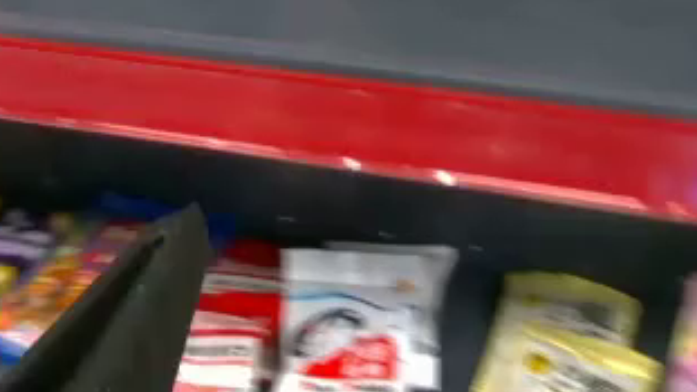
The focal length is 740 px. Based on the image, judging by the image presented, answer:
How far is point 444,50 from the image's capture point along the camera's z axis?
0.34 meters

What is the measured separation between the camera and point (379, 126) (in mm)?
334

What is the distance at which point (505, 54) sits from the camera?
0.34 meters

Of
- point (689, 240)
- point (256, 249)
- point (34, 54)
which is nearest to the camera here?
point (34, 54)

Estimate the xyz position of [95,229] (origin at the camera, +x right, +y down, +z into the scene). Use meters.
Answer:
(-0.278, 0.041, 0.863)

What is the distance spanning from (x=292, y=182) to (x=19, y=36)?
1.445ft

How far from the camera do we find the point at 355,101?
334 millimetres

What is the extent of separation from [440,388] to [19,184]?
60.7 centimetres

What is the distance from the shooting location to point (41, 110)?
15.82 inches

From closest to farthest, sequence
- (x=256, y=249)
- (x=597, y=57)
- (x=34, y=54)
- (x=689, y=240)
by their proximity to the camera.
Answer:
(x=597, y=57) < (x=34, y=54) < (x=689, y=240) < (x=256, y=249)

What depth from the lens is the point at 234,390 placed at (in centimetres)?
68.1

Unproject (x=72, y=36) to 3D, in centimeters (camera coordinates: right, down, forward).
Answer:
(-13.3, -7.6, 38.8)

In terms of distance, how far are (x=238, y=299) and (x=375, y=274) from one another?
14.0 centimetres

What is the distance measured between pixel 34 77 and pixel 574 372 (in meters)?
0.50

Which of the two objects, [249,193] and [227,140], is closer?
[227,140]

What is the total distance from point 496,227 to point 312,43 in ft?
1.50

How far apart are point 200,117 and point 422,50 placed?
110mm

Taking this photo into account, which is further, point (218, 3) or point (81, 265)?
point (81, 265)

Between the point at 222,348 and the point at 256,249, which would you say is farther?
the point at 256,249

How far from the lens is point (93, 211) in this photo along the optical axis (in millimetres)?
890

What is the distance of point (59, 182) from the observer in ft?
3.11

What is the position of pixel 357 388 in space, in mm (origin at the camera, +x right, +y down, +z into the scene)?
(10, 176, 660)

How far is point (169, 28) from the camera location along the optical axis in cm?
38.1
